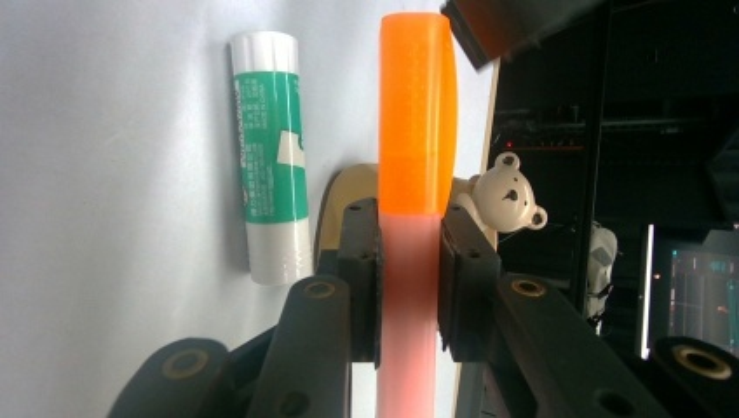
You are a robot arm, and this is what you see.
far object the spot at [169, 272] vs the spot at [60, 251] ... spot at [169, 272]
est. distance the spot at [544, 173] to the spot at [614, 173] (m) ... 0.3
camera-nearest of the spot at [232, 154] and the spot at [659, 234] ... spot at [232, 154]
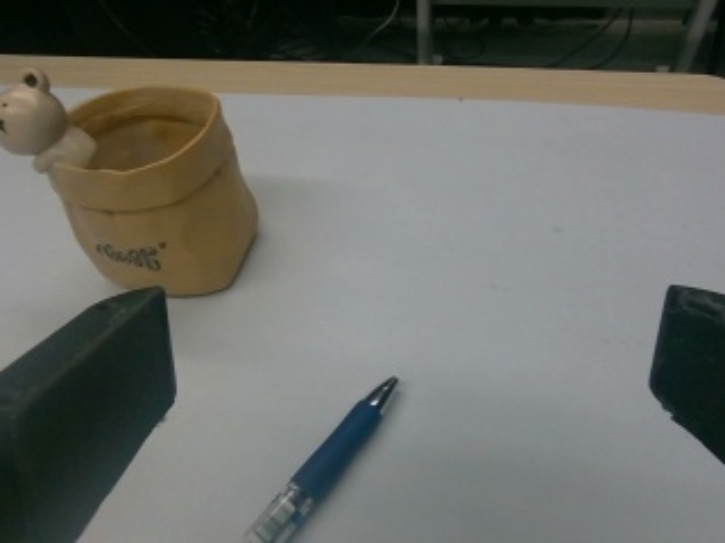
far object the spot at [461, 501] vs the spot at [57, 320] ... spot at [57, 320]
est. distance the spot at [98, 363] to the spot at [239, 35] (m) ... 1.9
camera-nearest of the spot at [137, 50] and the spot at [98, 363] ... spot at [98, 363]
